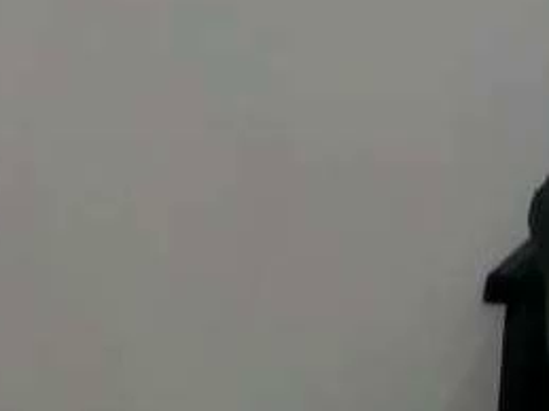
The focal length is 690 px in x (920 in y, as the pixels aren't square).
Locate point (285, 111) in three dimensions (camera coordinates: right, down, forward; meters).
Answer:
(0.006, -0.048, 0.465)

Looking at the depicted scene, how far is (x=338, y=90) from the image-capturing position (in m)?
0.467

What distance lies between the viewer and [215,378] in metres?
0.478

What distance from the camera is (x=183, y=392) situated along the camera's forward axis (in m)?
0.478

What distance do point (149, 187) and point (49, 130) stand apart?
0.243 feet

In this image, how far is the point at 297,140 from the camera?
0.468m

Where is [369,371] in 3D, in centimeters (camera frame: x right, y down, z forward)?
(6.5, 8.7, 48.6)

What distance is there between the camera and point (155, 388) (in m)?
0.476

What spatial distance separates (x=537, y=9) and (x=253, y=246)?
222 millimetres

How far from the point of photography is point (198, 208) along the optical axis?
466 mm

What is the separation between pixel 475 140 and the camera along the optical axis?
477 mm

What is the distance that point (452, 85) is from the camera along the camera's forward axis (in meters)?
0.473

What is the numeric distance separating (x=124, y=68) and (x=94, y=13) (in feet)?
0.111

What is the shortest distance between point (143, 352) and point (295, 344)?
107mm

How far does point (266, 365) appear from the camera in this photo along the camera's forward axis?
1.577ft

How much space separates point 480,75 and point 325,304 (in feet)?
0.508

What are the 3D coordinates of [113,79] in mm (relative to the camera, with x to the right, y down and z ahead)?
(-110, -64, 453)

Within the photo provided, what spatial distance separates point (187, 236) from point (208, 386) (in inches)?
3.21
